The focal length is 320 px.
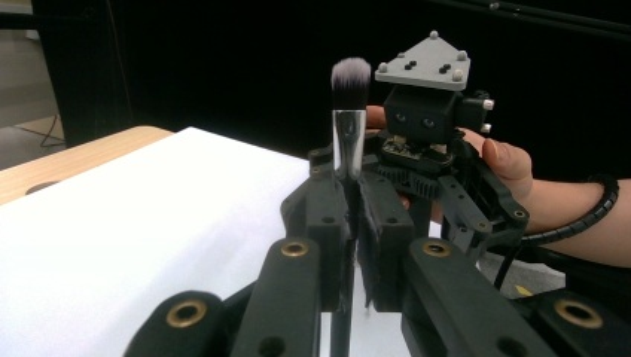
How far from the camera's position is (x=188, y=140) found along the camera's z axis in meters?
0.549

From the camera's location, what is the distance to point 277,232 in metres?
0.371

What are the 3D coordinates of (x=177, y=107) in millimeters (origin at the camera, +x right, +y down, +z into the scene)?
(-605, -307, 1406)

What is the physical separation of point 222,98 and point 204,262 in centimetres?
113.0

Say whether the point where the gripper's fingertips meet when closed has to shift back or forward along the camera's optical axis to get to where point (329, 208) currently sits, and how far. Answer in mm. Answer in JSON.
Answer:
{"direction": "back", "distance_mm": 28}

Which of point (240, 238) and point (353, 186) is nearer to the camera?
point (353, 186)

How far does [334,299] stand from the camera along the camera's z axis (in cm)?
8.1

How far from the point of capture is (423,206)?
0.243m

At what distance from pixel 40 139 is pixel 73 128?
2.195ft

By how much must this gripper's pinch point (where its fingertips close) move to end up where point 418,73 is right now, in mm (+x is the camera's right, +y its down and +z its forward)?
(51, -69, 76)

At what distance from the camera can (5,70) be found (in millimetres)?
1315

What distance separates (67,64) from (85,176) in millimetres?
1013

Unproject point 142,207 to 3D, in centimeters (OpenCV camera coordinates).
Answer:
(-19.7, 3.3, 36.4)

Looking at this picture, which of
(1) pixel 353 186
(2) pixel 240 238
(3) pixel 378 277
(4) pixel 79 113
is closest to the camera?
(3) pixel 378 277

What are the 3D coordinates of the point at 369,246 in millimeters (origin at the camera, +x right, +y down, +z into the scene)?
(14, 18, 85)

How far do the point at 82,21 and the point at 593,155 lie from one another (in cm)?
173.3

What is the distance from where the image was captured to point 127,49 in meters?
1.266

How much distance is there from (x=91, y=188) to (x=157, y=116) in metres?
1.206

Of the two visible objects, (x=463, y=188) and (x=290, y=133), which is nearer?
(x=463, y=188)

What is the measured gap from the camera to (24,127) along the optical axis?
1.609 meters

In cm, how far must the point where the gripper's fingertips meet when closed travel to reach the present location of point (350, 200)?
0.9

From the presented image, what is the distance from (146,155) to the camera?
47.6 cm

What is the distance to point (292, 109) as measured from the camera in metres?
1.246

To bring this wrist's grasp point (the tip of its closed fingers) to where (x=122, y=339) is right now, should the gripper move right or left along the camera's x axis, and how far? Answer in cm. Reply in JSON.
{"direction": "left", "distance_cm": 14.7}

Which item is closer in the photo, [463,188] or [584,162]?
[463,188]

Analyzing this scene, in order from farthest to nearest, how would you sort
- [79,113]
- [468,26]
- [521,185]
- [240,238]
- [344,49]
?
[79,113] → [344,49] → [468,26] → [240,238] → [521,185]

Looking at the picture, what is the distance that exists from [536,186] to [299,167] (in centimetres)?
34.5
